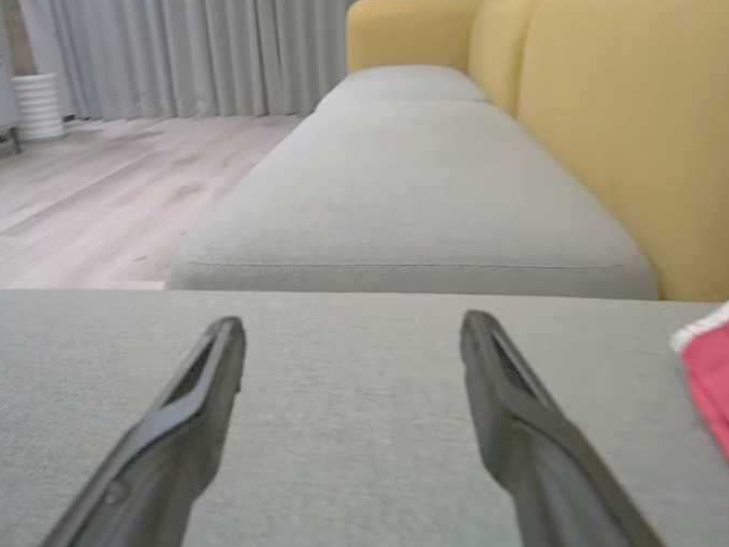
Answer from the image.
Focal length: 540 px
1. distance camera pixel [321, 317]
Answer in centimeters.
About 38 centimeters.
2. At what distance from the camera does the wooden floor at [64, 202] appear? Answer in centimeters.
About 199 centimeters.
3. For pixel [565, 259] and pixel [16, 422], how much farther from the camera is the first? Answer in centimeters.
About 30 centimeters.
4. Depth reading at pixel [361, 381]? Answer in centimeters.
About 30 centimeters.
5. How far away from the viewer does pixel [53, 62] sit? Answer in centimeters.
About 357 centimeters.
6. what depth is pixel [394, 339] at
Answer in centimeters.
About 35 centimeters.
